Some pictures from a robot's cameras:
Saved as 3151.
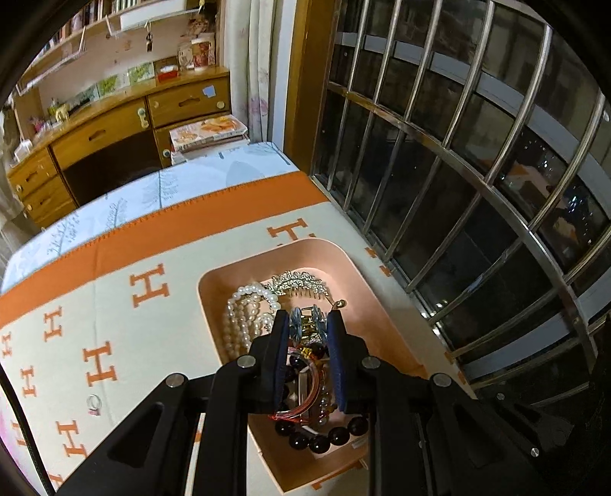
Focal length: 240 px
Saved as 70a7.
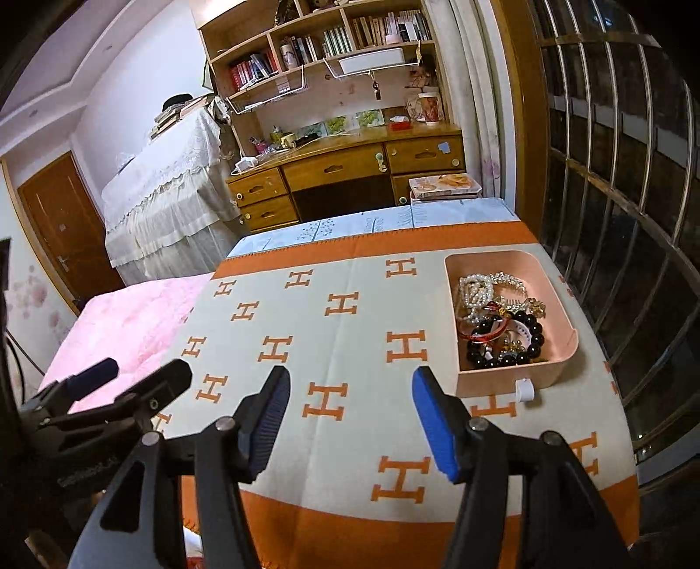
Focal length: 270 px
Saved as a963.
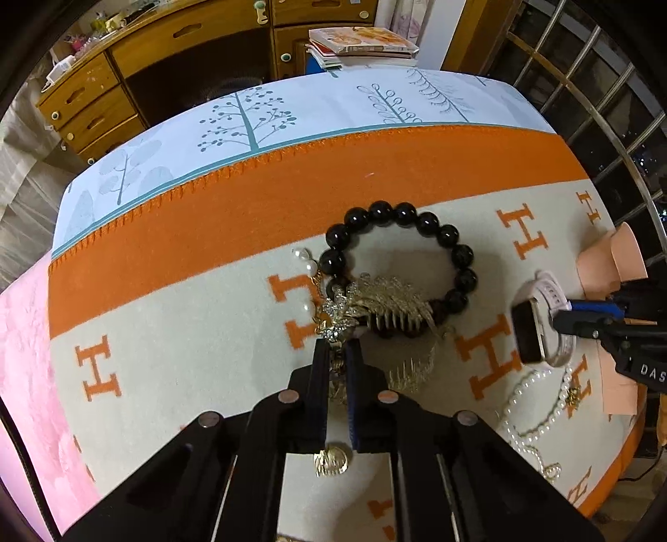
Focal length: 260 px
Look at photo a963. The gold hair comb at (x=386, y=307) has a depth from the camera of 0.12 m.
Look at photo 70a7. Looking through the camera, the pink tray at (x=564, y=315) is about 0.21 m away.
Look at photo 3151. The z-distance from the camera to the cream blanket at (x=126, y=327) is 0.18 m.
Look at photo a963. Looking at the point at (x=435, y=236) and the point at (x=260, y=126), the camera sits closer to the point at (x=435, y=236).
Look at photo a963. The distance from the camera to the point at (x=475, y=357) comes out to 0.14 m.
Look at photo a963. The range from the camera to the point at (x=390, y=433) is 0.07 m.
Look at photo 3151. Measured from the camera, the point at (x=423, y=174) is 0.46 m away.
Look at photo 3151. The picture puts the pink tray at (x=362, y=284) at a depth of 0.19 m.
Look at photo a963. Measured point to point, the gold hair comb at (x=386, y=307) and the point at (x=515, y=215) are 0.15 m apart.
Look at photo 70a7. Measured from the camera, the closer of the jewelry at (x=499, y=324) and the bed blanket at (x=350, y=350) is the jewelry.
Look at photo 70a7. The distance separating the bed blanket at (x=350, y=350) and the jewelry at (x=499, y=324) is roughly 0.18 m.
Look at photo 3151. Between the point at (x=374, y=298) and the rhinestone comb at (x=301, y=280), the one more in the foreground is the point at (x=374, y=298).
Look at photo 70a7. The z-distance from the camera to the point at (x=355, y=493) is 0.20 m.
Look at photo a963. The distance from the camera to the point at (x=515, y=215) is 0.17 m.
